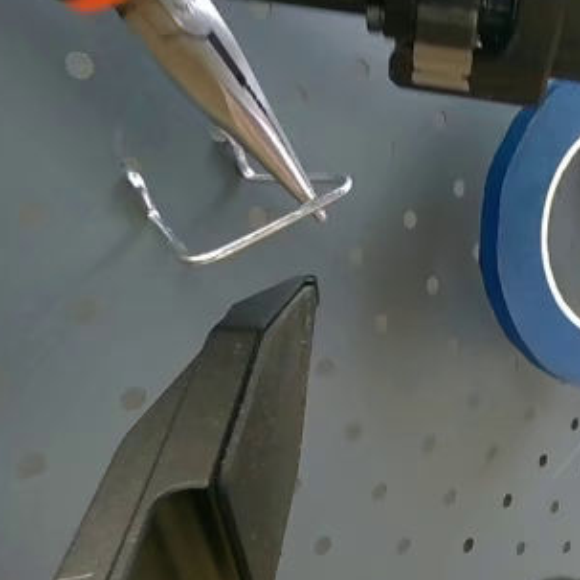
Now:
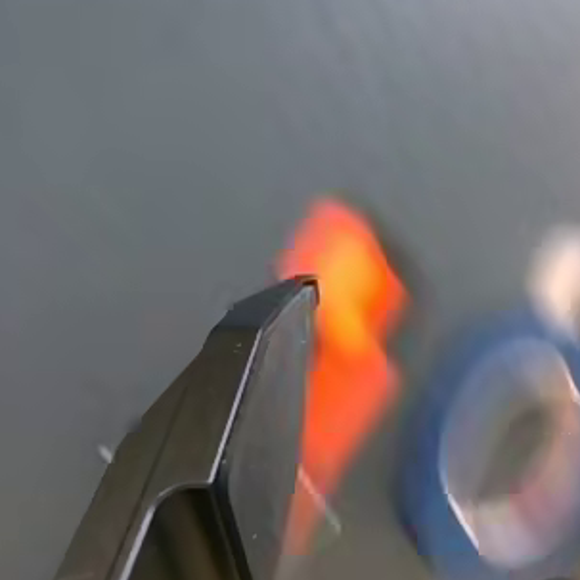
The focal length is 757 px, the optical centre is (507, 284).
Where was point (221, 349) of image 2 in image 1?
on the gripper
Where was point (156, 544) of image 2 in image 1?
on the gripper
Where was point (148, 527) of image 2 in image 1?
on the gripper
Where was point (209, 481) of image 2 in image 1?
on the gripper
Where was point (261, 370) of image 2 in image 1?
on the gripper
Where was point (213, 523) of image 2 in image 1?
on the gripper
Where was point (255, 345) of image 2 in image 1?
on the gripper
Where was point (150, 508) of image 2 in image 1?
on the gripper
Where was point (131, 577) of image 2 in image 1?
on the gripper
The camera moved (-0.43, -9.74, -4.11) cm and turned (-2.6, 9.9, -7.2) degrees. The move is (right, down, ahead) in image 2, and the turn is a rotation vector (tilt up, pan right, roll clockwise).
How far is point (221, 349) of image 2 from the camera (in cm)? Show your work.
Match in image 1: it moves with the camera, so can't triangulate
Depth ≈ 9.7 cm
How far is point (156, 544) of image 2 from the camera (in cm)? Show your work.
Match in image 1: it moves with the camera, so can't triangulate
Depth ≈ 7.3 cm
